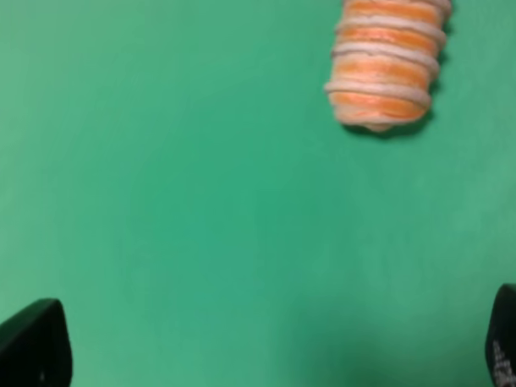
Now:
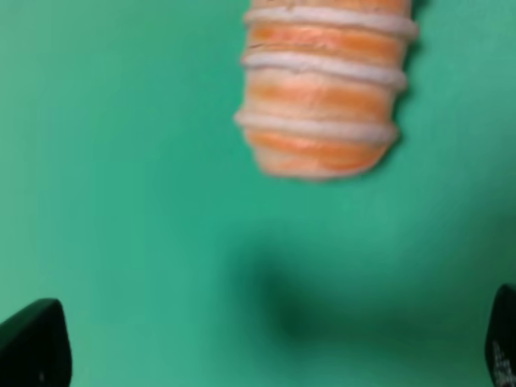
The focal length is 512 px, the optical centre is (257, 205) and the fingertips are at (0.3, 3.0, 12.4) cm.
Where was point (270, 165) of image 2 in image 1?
[347, 115]
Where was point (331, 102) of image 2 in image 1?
[391, 73]
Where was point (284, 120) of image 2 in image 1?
[360, 84]
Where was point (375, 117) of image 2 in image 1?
[419, 86]
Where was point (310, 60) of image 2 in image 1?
[379, 47]
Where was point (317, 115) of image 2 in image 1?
[382, 80]
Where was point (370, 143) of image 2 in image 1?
[415, 101]
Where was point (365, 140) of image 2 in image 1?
[412, 99]
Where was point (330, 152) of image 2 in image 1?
[389, 105]
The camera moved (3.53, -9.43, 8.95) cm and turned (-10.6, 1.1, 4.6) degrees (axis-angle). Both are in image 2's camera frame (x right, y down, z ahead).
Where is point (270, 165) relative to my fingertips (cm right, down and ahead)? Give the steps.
Match in image 1: (347, 115)
Lens distortion: small
Corrected for the turn = (347, 115) rotated by (10.6, -1.1, -4.6) degrees = (330, 6)
Disparity in y = 6 - 165 = -159 px
Pixels from centre = 6 - 205 = -199 px
Depth = (focal length · move down - pixels from centre · move ahead) / disparity = (512 · (-9.43) - (-199) · 8.95) / (-159) = (-4828.16 - (-1781.05)) / (-159) = -3047.11 / (-159) = 19.2 cm
Right of the camera = (x - centre x) · depth / focal length = (270 - 257) · 19.2 / 512 = 0.5 cm
Down from the camera = (y - centre y) · depth / focal length = (165 - 205) · 19.2 / 512 = -1.5 cm
From the fingertips = (right, down, depth) - fingertips = (0.5, -1.5, 19.2) - (0.3, 3.0, 12.4) = (0.2, -4.5, 6.8) cm
Between the fingers? no
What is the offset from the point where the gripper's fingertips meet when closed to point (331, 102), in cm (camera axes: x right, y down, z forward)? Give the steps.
Match in image 1: (391, 73)
Lens distortion: small
Corrected for the turn = (391, 73) rotated by (10.6, -1.1, -4.6) degrees = (374, -44)
Disparity in y = -44 - 102 = -146 px
Pixels from centre = -44 - 205 = -249 px
Depth = (focal length · move down - pixels from centre · move ahead) / disparity = (512 · (-9.43) - (-249) · 8.95) / (-146) = (-4828.16 - (-2228.55)) / (-146) = -2599.61 / (-146) = 17.8 cm
Right of the camera = (x - centre x) · depth / focal length = (331 - 257) · 17.8 / 512 = 2.6 cm
Down from the camera = (y - centre y) · depth / focal length = (102 - 205) · 17.8 / 512 = -3.6 cm
From the fingertips = (right, down, depth) - fingertips = (2.6, -3.6, 17.8) - (0.3, 3.0, 12.4) = (2.3, -6.6, 5.4) cm
Between the fingers? no
